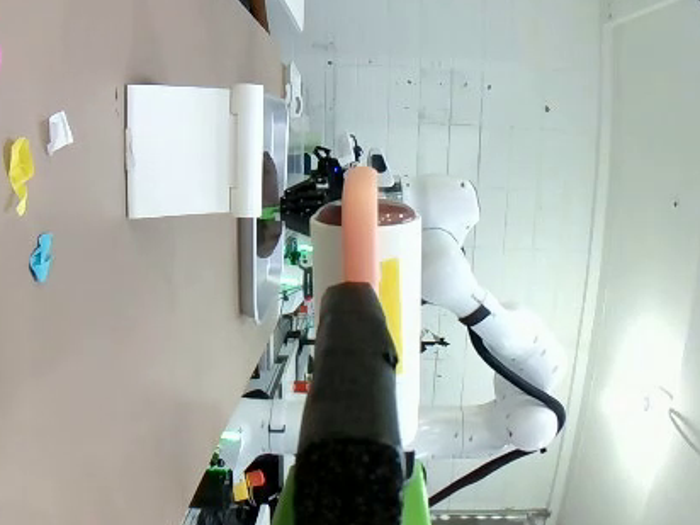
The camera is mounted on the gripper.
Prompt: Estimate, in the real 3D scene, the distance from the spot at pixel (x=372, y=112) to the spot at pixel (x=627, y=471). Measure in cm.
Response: 274.0 cm

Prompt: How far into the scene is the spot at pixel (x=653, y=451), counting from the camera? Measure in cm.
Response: 291.2 cm

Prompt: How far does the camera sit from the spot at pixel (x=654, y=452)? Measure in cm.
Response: 288.9 cm

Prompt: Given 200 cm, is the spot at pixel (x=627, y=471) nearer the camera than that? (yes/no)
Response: no

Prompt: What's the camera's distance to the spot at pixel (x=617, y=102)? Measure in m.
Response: 3.558 m

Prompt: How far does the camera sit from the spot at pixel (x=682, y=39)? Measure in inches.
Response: 106.6 in

